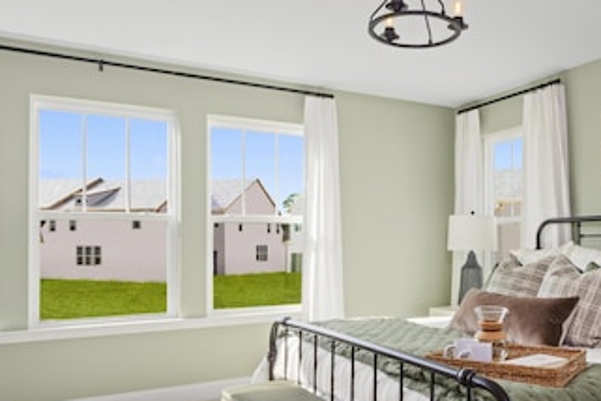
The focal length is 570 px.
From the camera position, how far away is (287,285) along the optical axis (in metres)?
5.11

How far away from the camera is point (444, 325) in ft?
11.2

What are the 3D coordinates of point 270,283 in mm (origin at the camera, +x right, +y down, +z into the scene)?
(-236, 734, 5053)

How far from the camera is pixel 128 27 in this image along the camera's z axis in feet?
13.2

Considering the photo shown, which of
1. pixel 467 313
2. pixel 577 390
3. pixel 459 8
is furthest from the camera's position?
pixel 467 313

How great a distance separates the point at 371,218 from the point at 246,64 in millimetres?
1657

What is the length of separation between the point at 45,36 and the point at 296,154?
6.35 ft

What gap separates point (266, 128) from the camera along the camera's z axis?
197 inches

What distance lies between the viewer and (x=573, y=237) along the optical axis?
4.01 m

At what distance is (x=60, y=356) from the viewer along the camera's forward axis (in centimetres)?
422

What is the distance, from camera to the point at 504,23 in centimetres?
351

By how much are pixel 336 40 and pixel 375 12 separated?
2.06 feet

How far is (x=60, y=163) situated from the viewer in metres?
4.53

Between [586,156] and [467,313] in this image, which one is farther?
[586,156]

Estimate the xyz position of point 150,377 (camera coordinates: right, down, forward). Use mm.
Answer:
(-1074, 1321, 4412)

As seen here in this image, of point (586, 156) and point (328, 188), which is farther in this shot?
point (328, 188)

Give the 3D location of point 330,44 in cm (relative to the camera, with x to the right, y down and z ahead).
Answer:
(23, -105, 406)

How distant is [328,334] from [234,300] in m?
2.44

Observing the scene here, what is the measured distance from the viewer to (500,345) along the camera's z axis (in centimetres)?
216

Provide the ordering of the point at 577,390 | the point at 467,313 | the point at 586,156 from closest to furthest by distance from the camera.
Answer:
the point at 577,390
the point at 467,313
the point at 586,156

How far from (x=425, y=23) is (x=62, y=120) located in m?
2.68

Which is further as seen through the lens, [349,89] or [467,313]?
[349,89]

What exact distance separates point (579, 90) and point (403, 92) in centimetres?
157
